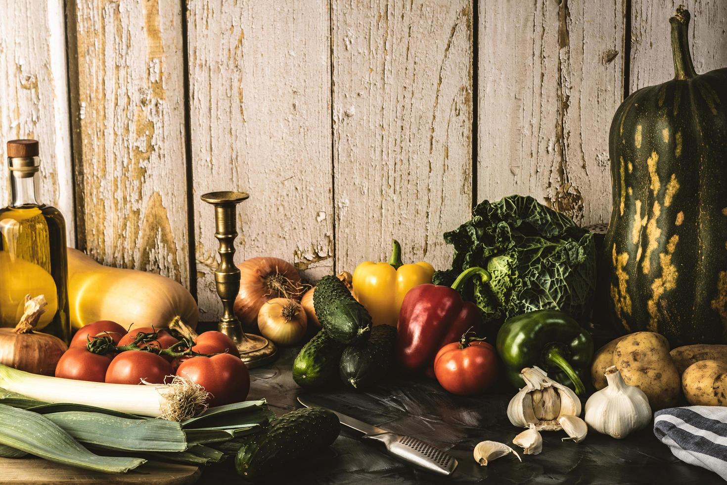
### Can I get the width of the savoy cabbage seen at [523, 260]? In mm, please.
174mm

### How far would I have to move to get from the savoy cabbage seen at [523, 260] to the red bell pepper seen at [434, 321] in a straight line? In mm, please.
126mm

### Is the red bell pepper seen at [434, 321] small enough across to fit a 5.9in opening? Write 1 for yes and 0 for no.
1

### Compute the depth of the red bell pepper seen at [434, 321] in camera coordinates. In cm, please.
110.7cm

